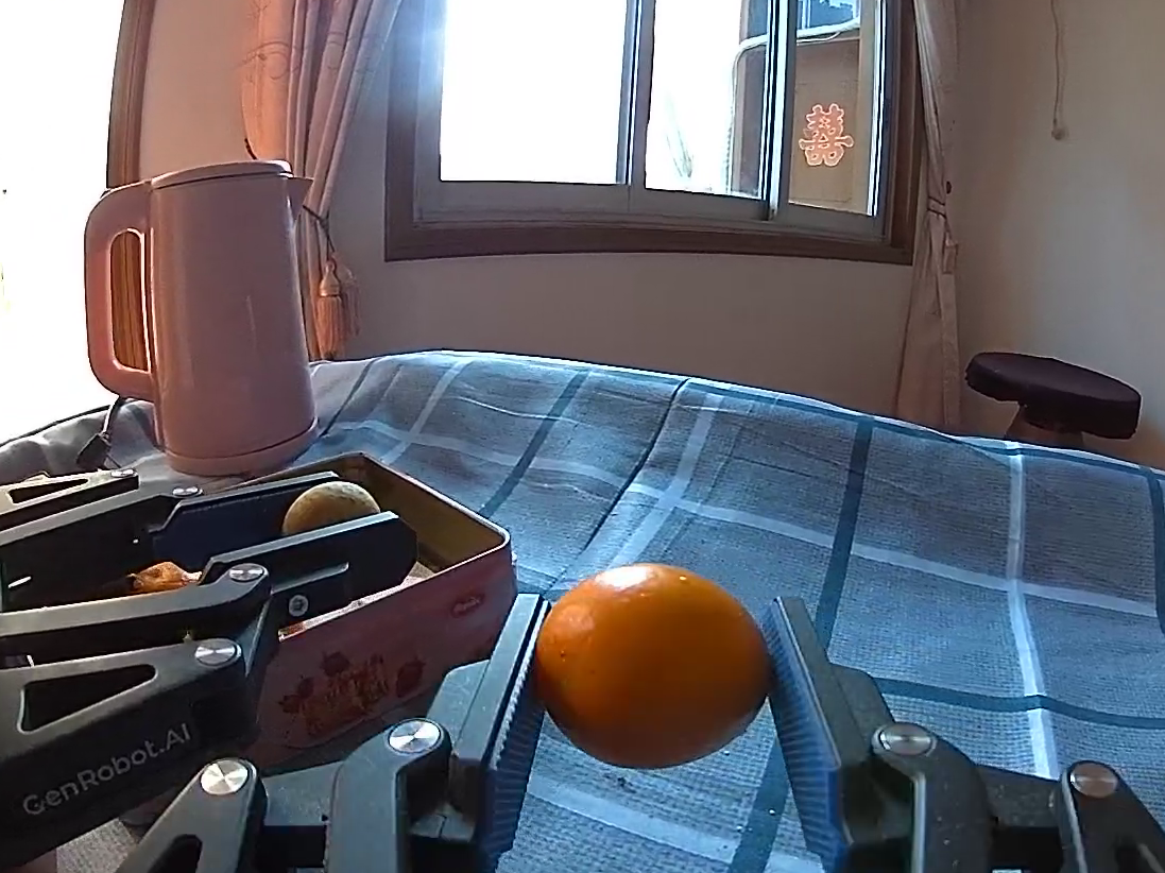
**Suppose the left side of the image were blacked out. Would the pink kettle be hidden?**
yes

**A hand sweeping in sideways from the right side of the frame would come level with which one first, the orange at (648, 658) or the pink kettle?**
the orange

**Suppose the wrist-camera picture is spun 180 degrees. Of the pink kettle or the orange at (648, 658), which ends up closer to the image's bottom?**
the pink kettle

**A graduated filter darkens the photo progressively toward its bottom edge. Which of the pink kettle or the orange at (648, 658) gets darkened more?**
the orange

